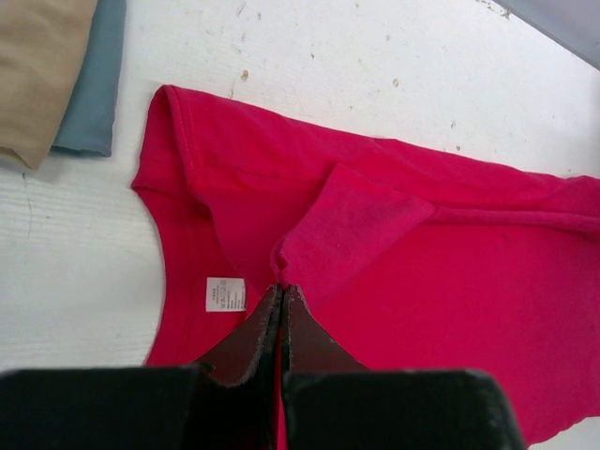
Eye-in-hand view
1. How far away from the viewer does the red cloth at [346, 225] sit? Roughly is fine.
29 cm
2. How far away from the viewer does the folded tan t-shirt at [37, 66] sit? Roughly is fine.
18 cm
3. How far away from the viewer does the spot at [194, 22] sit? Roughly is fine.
27 cm
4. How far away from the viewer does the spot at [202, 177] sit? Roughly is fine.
25 cm
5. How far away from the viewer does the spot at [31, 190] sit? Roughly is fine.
22 cm
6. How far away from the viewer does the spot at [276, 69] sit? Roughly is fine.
30 cm
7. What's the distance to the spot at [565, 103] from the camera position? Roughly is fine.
54 cm
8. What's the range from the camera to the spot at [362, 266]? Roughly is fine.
29 cm
